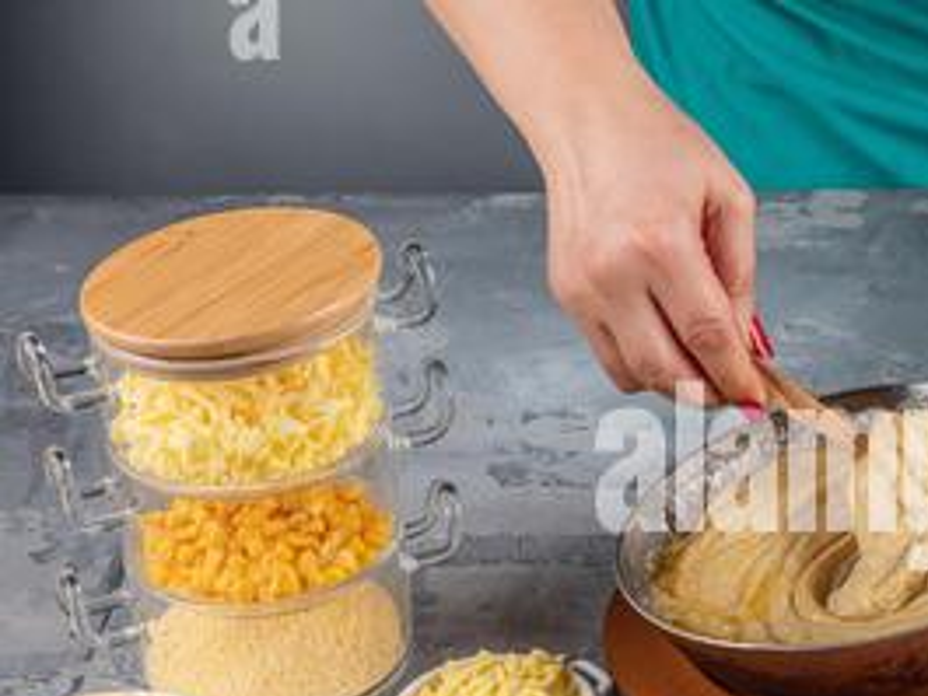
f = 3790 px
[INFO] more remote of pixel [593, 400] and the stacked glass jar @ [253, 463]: Pixel [593, 400].
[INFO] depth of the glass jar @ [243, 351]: 1.48 m.
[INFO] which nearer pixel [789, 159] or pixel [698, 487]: Pixel [698, 487].
